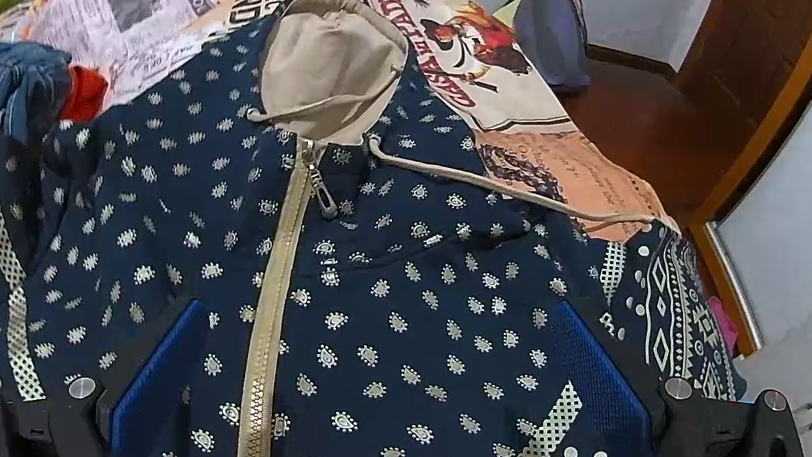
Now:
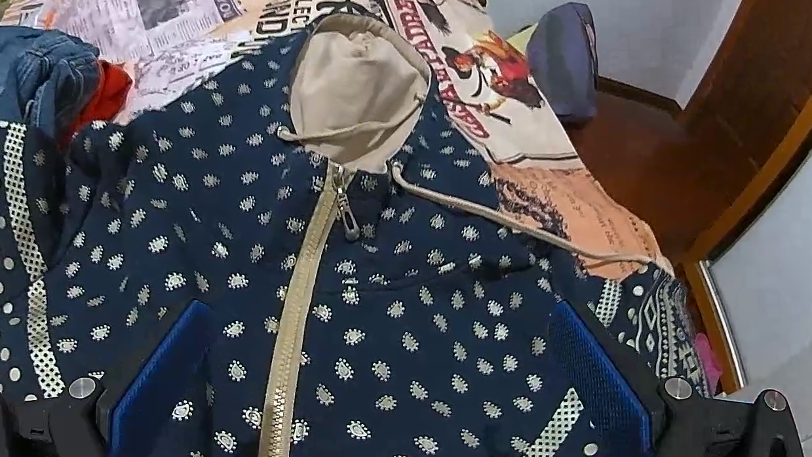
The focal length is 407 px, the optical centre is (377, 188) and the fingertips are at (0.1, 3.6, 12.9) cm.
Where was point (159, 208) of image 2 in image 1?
[128, 201]
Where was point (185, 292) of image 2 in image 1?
[156, 285]
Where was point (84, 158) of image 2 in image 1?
[54, 160]
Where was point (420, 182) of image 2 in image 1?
[399, 152]
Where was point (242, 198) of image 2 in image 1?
[214, 185]
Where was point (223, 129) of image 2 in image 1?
[192, 117]
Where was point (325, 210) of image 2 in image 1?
[298, 188]
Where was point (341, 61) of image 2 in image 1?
[309, 38]
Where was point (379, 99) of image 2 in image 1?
[350, 70]
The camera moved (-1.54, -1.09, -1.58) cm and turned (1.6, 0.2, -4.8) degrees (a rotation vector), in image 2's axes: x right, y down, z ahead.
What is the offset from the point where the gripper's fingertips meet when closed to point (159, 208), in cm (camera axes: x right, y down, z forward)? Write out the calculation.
In image 1: (128, 201)
Lens distortion: too large to triangulate
Estimated depth ≈ 22.2 cm
Right of the camera ≈ -13.2 cm
Down from the camera ≈ 1.2 cm
Offset = (right, down, depth) − fingertips = (-13.2, 1.2, 22.2) − (0.1, 3.6, 12.9) = (-13.3, -2.4, 9.3) cm
If I closed now, would that point be between the fingertips? no
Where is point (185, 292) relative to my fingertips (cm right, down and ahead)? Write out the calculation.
In image 1: (156, 285)
Lens distortion: too large to triangulate
Estimated depth ≈ 19.3 cm
Right of the camera ≈ -10.1 cm
Down from the camera ≈ 5.5 cm
Offset = (right, down, depth) − fingertips = (-10.1, 5.5, 19.3) − (0.1, 3.6, 12.9) = (-10.2, 1.9, 6.4) cm
If I closed now, would that point be between the fingertips? no
